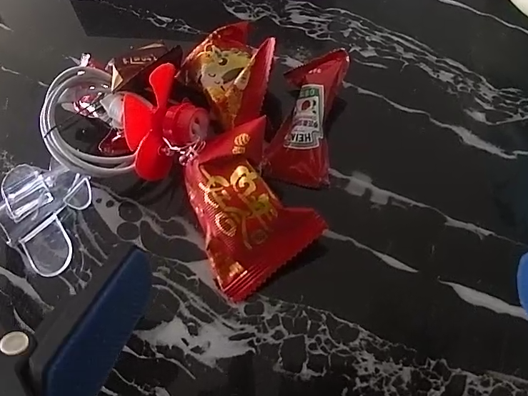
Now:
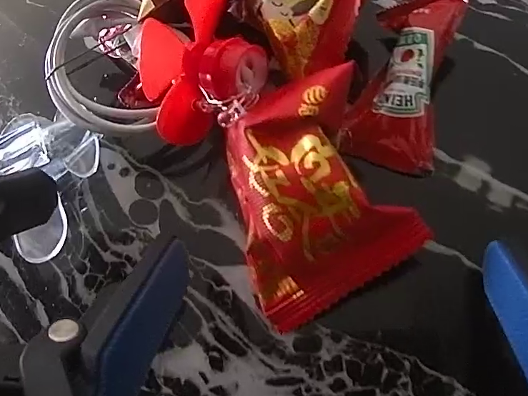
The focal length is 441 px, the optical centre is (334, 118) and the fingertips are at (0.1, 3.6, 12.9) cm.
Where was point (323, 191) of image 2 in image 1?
[252, 201]
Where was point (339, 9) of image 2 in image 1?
[255, 77]
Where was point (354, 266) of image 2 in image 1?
[278, 250]
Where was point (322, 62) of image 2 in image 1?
[245, 116]
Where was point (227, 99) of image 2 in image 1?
[184, 145]
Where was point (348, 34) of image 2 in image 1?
[262, 95]
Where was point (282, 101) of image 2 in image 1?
[221, 145]
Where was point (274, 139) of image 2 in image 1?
[217, 171]
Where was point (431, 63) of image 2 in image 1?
[322, 110]
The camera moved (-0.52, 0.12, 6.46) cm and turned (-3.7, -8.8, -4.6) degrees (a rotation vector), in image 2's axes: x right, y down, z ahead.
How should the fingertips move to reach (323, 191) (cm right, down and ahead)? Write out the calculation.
Same point in image 1: (252, 201)
Lens distortion: small
Corrected for the turn = (252, 201) rotated by (3.7, 8.8, 4.6) degrees = (316, 167)
Disparity in y = 167 − 191 = -24 px
Pixels from centre = 167 − 118 = 49 px
Depth = (focal length × move down − pixels from centre × move ahead) ÷ disparity = (441 × 0.12 − 49 × 6.46) ÷ (-24) = (52.92 − 316.54) ÷ (-24) = -263.62 ÷ (-24) = 11.0 cm
Right of the camera = (x − centre x) × depth ÷ focal length = (323 − 334) × 11.0 ÷ 441 = -0.3 cm
Down from the camera = (y − centre y) × depth ÷ focal length = (191 − 118) × 11.0 ÷ 441 = 1.8 cm
From the fingertips = (right, down, depth) − fingertips = (-0.3, 1.8, 11.0) − (0.1, 3.6, 12.9) = (-0.4, -1.8, -1.9) cm
Between the fingers? no
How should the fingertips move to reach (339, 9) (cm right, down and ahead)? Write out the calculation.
Same point in image 1: (255, 77)
Lens distortion: small
Corrected for the turn = (255, 77) rotated by (3.7, 8.8, 4.6) degrees = (328, 45)
Disparity in y = 45 − 9 = 36 px
Pixels from centre = 45 − 118 = -73 px
Depth = (focal length × move down − pixels from centre × move ahead) ÷ disparity = (441 × 0.12 − (-73) × 6.46) ÷ 36 = (52.92 − (-471.58)) ÷ 36 = 524.5 ÷ 36 = 14.6 cm
Right of the camera = (x − centre x) × depth ÷ focal length = (339 − 334) × 14.6 ÷ 441 = 0.2 cm
Down from the camera = (y − centre y) × depth ÷ focal length = (9 − 118) × 14.6 ÷ 441 = -3.6 cm
From the fingertips = (right, down, depth) − fingertips = (0.2, -3.6, 14.6) − (0.1, 3.6, 12.9) = (0.1, -7.2, 1.7) cm
Between the fingers? no
